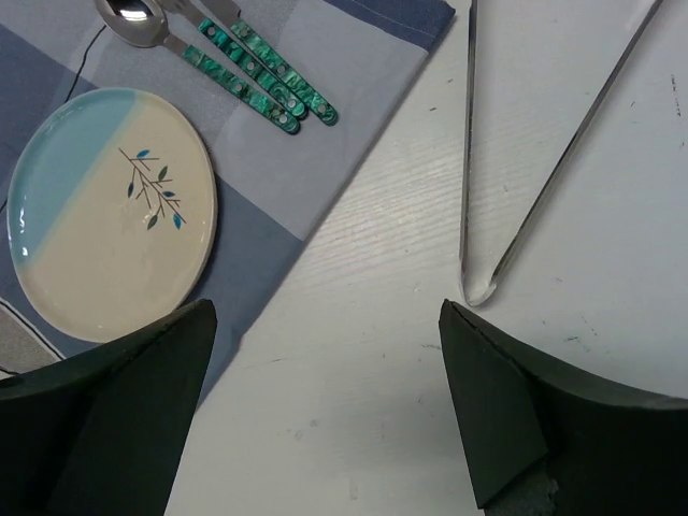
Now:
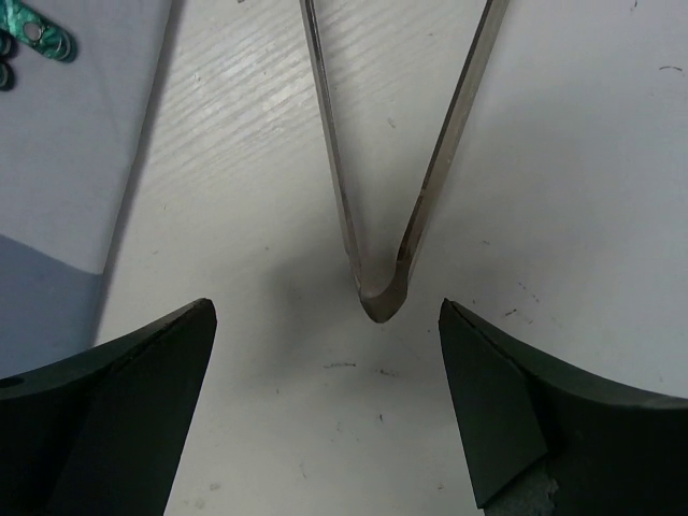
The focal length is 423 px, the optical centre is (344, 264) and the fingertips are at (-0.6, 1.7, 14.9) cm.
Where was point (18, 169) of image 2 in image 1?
[282, 174]
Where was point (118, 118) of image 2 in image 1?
[347, 155]
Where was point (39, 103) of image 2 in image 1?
[307, 142]
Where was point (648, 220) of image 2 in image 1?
out of view
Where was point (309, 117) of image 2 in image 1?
[454, 176]
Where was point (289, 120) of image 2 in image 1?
[442, 176]
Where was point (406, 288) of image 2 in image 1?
[495, 299]
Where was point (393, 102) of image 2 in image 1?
[509, 176]
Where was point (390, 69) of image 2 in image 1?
[510, 158]
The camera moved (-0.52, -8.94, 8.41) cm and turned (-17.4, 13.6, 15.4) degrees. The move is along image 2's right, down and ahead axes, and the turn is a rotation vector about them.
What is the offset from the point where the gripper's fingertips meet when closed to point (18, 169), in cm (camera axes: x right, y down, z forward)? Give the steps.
Same point in image 1: (282, 174)
Lens distortion: small
Without the rotation = (282, 174) rotated by (17.4, -13.6, -15.4) degrees = (113, 53)
Disparity in y = 53 - 169 = -116 px
Pixels from centre = 53 - 264 = -211 px
Depth = (focal length * move down - pixels from centre * move ahead) / disparity = (423 * (-8.94) - (-211) * 8.41) / (-116) = (-3781.62 - (-1774.51)) / (-116) = -2007.11 / (-116) = 17.3 cm
Right of the camera ~ -13.5 cm
Down from the camera ~ -4.0 cm
From the fingertips = (right, down, depth) - fingertips = (-13.5, -4.0, 17.3) - (-0.6, 1.7, 14.9) = (-12.9, -5.7, 2.4) cm
If I closed now, would that point be between the fingertips? no
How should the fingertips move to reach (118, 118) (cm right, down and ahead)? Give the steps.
Same point in image 1: (347, 155)
Lens distortion: small
Without the rotation = (347, 155) rotated by (17.4, -13.6, -15.4) degrees = (184, 14)
Disparity in y = 14 - 118 = -104 px
Pixels from centre = 14 - 264 = -250 px
Depth = (focal length * move down - pixels from centre * move ahead) / disparity = (423 * (-8.94) - (-250) * 8.41) / (-104) = (-3781.62 - (-2102.5)) / (-104) = -1679.12 / (-104) = 16.1 cm
Right of the camera ~ -8.7 cm
Down from the camera ~ -5.7 cm
From the fingertips = (right, down, depth) - fingertips = (-8.7, -5.7, 16.1) - (-0.6, 1.7, 14.9) = (-8.1, -7.4, 1.2) cm
If I closed now, would that point be between the fingertips? no
